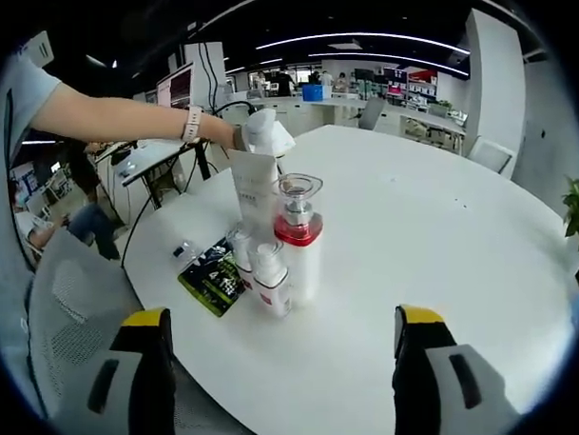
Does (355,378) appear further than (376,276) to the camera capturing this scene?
No

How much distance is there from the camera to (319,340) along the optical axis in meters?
0.199

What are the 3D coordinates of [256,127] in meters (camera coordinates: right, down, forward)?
(-0.044, -0.121, 0.247)

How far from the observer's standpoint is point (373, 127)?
5.392 ft

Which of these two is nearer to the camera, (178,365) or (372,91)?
(178,365)

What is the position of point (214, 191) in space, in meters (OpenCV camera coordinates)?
(-0.198, -0.068, 0.500)

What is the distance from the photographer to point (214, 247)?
0.335 metres

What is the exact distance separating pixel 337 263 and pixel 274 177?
18.4cm

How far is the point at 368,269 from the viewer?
27.4 centimetres

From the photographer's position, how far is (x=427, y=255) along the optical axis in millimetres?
279

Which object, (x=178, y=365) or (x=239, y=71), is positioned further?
(x=239, y=71)

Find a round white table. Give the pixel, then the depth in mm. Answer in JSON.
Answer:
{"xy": [437, 230], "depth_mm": 322}

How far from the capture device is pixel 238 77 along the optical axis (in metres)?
4.452

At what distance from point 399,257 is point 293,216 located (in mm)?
223

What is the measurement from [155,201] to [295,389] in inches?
63.14

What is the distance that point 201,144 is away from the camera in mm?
574

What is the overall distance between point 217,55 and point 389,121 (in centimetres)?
381.3

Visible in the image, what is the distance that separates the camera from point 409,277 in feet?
0.829
